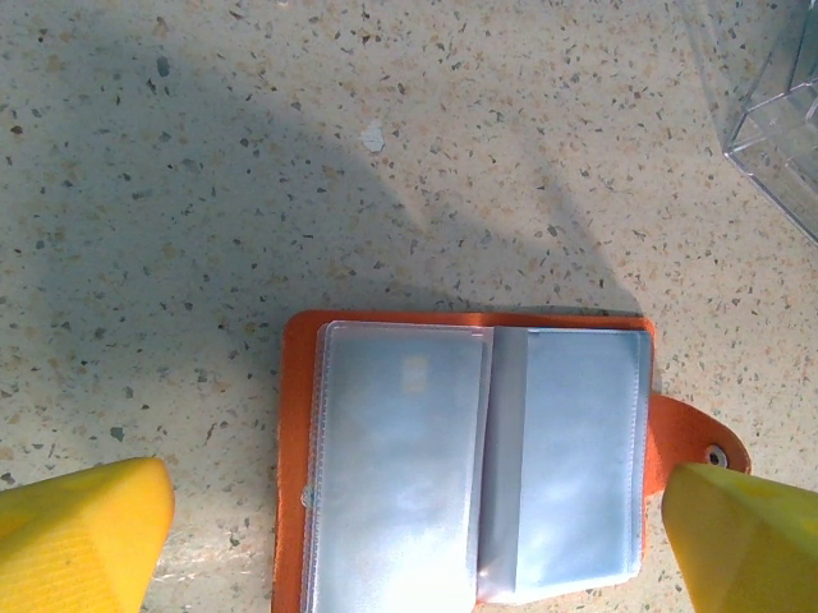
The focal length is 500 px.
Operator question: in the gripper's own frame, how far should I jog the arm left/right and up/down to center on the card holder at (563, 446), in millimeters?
Move 52 millimeters to the right and 50 millimeters down.
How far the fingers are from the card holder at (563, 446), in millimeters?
It measures 98 millimeters.
